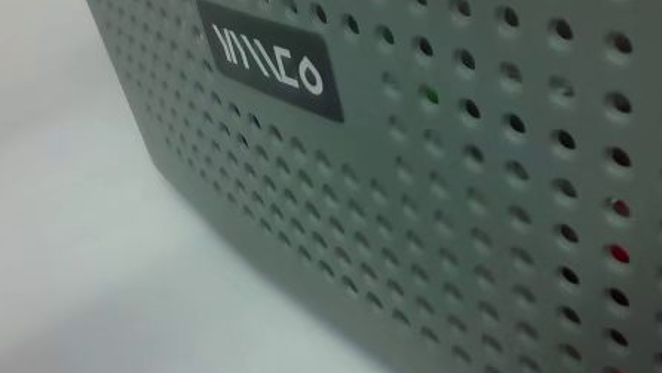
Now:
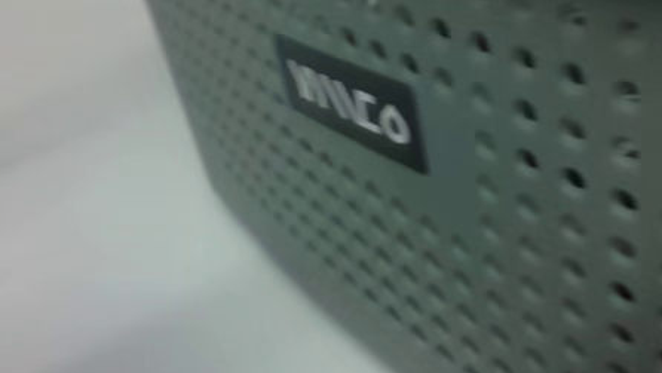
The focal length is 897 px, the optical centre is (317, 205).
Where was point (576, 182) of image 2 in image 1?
[472, 111]
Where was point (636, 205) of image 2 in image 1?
[524, 128]
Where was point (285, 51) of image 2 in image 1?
[208, 16]
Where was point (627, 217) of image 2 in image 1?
[517, 141]
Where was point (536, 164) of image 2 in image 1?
[436, 98]
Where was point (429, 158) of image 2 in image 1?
[343, 105]
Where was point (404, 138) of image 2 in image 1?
[320, 89]
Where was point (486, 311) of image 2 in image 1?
[406, 252]
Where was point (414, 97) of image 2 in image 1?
[326, 46]
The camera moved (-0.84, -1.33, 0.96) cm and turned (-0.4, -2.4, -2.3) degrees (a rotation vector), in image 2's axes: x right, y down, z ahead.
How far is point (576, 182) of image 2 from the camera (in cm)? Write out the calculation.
Match in image 1: (472, 111)
Lens distortion: small
Corrected for the turn = (472, 111) rotated by (0.4, 2.4, 2.3) degrees = (515, 111)
Shift in y = 111 - 182 = -71 px
Pixels from centre = 111 - 205 = -94 px
Depth = (focal length × move down - pixels from centre × move ahead) / shift = (897 × (-1.33) - (-94) × 0.96) / (-71) = (-1193.01 - (-90.24)) / (-71) = -1102.77 / (-71) = 15.5 cm
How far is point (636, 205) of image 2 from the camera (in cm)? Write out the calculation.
Match in image 1: (524, 128)
Lens distortion: small
Corrected for the turn = (524, 128) rotated by (0.4, 2.4, 2.3) degrees = (567, 130)
Shift in y = 130 - 205 = -75 px
Pixels from centre = 130 - 205 = -75 px
Depth = (focal length × move down - pixels from centre × move ahead) / shift = (897 × (-1.33) - (-75) × 0.96) / (-75) = (-1193.01 - (-72)) / (-75) = -1121.01 / (-75) = 14.9 cm
